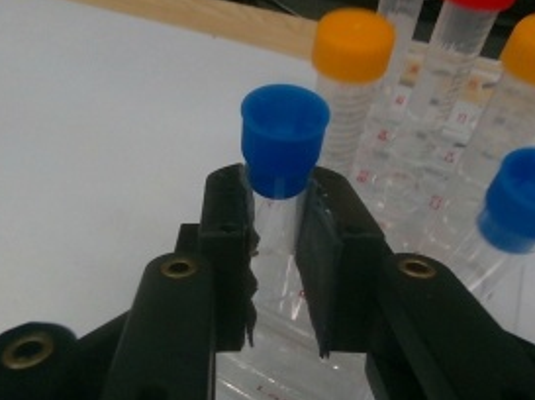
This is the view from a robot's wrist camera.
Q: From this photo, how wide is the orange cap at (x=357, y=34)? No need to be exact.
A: about 2 centimetres
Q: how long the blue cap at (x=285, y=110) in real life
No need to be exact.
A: about 2 centimetres
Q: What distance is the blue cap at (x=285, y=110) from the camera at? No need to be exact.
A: about 7 centimetres
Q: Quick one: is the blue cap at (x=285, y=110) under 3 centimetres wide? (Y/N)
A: Y
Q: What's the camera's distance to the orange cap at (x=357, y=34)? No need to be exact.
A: about 11 centimetres
